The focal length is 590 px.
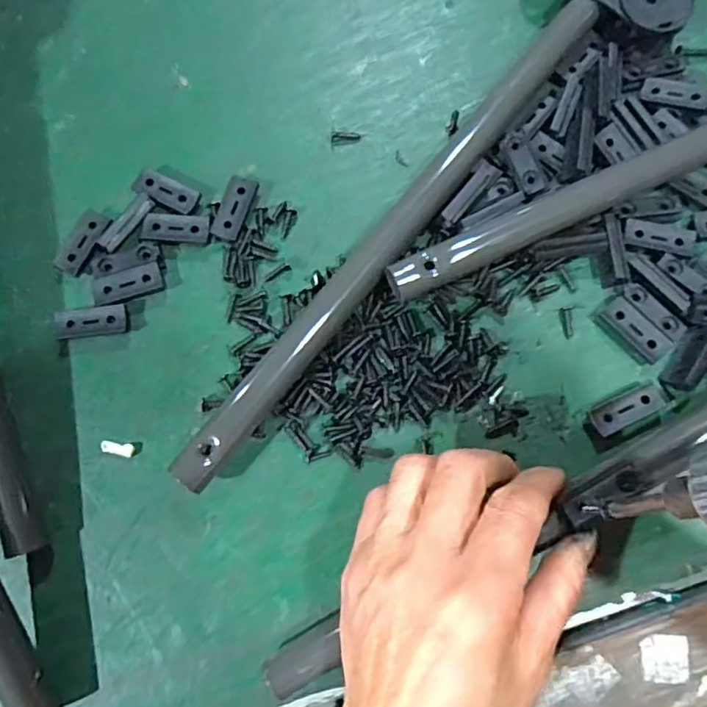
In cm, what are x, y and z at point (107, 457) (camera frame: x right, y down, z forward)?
(-11.9, 5.0, 28.6)

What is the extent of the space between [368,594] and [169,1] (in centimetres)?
33.8

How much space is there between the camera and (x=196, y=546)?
27.9 cm

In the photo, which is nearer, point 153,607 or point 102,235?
point 153,607

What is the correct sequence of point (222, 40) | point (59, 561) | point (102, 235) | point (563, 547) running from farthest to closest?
point (222, 40), point (102, 235), point (59, 561), point (563, 547)

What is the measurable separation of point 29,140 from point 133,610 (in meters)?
0.250

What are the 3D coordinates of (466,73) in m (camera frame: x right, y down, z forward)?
(0.064, -0.158, 0.332)

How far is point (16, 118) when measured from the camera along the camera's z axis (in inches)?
12.63

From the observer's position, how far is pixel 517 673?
20.2 centimetres

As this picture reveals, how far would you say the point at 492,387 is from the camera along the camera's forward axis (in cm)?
28.7

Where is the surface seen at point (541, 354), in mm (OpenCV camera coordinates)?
(93, 1, 292)

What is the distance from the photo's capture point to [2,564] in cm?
26.2

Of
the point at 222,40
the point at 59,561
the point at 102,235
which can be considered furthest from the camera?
the point at 222,40

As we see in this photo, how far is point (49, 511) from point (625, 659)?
0.879 feet

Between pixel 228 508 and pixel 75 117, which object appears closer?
pixel 228 508

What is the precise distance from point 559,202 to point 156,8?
0.834ft

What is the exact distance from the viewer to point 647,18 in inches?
12.16

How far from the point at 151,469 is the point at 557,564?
187mm

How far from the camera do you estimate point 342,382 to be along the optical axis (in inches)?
11.42

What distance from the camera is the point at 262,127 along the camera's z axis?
0.326m

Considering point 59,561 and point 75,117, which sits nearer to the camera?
point 59,561

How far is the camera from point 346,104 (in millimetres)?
328

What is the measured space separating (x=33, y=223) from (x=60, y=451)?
124 millimetres
